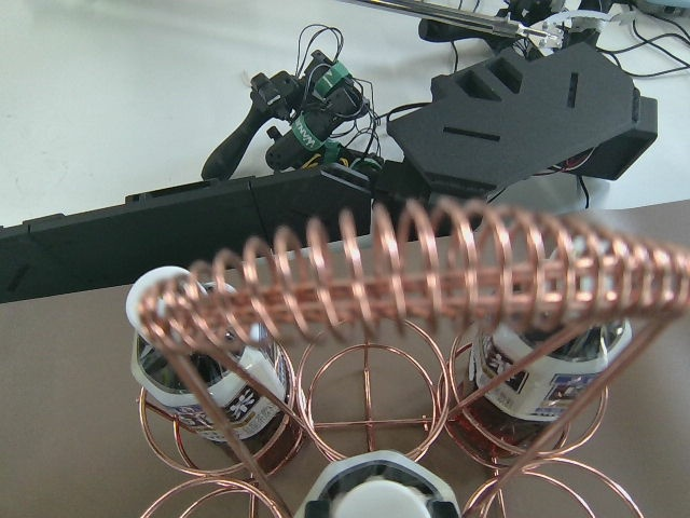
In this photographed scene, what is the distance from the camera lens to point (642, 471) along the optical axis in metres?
0.38

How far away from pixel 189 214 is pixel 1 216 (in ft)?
1.14

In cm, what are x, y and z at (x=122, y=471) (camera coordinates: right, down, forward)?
(-17.2, 16.1, 38.6)

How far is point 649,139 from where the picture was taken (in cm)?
50.8

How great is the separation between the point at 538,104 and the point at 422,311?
441mm

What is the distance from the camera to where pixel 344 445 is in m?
0.39

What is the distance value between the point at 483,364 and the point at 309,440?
185 millimetres

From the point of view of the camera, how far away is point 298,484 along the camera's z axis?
0.38m

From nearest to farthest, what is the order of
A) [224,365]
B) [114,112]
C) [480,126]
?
1. [224,365]
2. [480,126]
3. [114,112]

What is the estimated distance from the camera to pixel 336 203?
0.47m

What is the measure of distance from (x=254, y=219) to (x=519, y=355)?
0.953 ft

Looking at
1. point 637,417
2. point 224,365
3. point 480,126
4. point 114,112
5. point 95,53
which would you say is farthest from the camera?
point 95,53

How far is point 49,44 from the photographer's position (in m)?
0.78

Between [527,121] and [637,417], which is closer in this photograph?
[637,417]

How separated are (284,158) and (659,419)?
1.418ft

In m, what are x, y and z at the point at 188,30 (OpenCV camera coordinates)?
(-0.249, -0.366, 0.793)

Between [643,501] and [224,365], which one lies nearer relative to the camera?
[224,365]

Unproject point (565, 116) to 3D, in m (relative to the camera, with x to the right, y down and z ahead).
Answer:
(0.229, -0.152, 0.521)

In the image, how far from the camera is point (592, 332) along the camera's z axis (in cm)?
22.9

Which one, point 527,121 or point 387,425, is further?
point 527,121

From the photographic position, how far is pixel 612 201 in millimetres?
628

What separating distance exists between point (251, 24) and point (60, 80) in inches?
11.81

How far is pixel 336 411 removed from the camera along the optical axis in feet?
1.33
